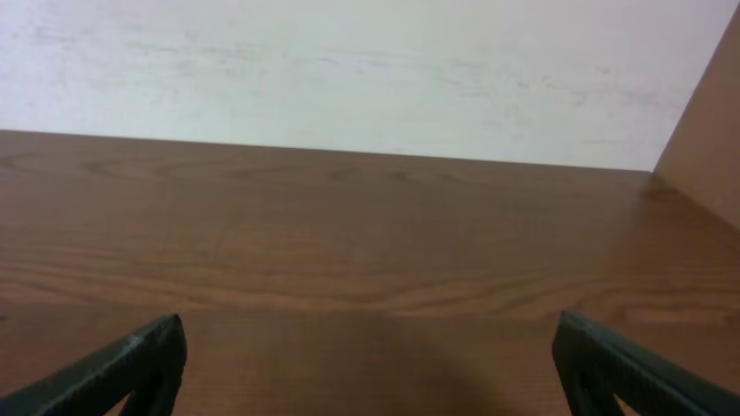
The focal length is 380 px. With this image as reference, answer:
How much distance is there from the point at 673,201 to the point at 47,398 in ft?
2.346

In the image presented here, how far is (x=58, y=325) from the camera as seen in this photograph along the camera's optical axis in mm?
281

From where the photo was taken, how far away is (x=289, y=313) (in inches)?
12.27

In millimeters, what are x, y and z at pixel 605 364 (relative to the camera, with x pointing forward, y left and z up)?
(74, -48, -32)

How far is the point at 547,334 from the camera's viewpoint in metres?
0.317

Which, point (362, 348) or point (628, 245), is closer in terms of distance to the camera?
point (362, 348)

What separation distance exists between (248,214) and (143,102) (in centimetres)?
28.1

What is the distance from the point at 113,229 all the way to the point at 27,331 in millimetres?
129

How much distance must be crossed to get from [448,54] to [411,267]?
12.39 inches

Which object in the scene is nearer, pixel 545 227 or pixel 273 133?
pixel 545 227

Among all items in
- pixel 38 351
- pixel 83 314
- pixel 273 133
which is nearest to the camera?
pixel 38 351

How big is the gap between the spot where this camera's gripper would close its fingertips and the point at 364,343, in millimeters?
212

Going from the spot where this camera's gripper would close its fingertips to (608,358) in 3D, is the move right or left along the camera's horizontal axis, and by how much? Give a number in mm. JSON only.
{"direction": "right", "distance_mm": 48}

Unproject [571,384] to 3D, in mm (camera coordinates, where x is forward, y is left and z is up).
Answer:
(86, -47, -41)

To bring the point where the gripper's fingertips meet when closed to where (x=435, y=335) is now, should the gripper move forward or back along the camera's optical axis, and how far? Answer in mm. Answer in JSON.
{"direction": "forward", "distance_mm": 212}

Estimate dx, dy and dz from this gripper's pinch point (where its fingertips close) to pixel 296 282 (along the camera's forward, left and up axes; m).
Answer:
(0.250, 0.064, -0.035)

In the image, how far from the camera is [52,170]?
18.74 inches

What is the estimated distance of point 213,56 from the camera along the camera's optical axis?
52.0cm

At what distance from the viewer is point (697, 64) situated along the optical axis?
1.742 ft

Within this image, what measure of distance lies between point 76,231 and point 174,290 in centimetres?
14.6

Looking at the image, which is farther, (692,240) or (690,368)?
(692,240)

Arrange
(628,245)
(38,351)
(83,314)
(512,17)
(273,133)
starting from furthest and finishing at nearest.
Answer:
(273,133) → (512,17) → (628,245) → (83,314) → (38,351)

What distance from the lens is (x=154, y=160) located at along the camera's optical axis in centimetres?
52.2

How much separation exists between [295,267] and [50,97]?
49.5 centimetres

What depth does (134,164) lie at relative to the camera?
1.663 feet

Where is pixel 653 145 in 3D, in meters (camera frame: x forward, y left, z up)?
(0.595, -0.460, 0.098)

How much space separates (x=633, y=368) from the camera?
0.224 ft
